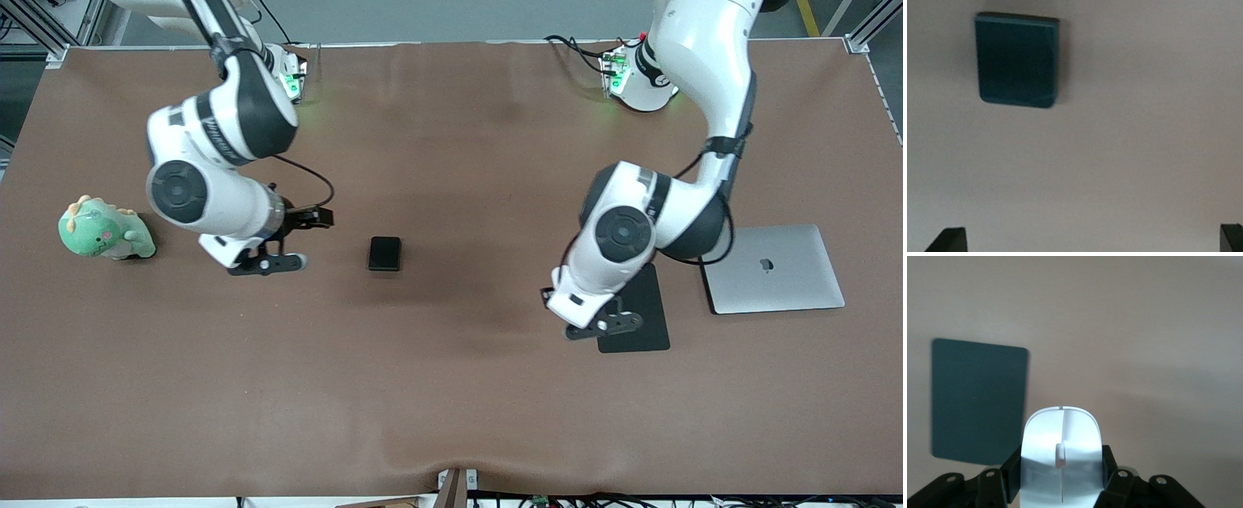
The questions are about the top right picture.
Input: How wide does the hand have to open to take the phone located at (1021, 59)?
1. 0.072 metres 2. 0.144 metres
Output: 1. 0.072 metres
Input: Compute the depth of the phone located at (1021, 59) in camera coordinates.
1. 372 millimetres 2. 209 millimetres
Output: 1. 372 millimetres
